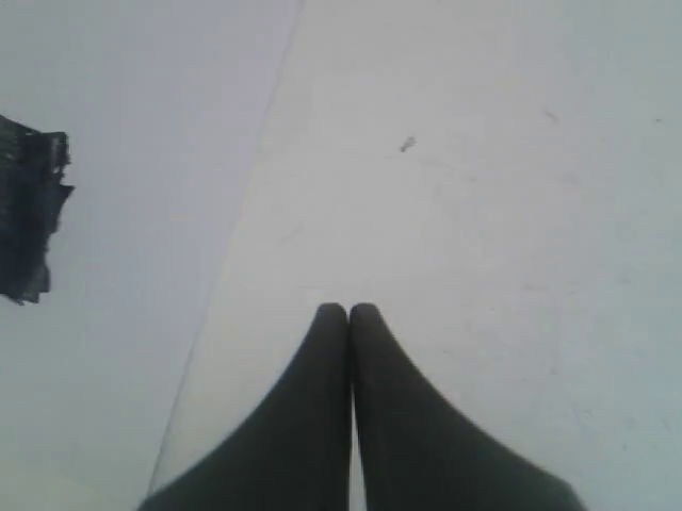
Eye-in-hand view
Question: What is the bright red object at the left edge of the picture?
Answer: It's dark, nearly black, not red.

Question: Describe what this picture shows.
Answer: A dark two-fingered gripper points at a pale, lightly marked surface, with a dark, jagged-edged object at the left side.

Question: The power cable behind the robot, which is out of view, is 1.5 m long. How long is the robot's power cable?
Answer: The power cable is 1.5 m long.

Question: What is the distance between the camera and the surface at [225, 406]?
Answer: 25 cm

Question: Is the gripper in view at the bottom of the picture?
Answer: Yes, the gripper's dark fingers are visible at the bottom.

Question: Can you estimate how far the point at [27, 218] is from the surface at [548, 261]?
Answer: 23 cm

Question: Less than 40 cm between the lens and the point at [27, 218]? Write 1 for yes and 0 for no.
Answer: 1

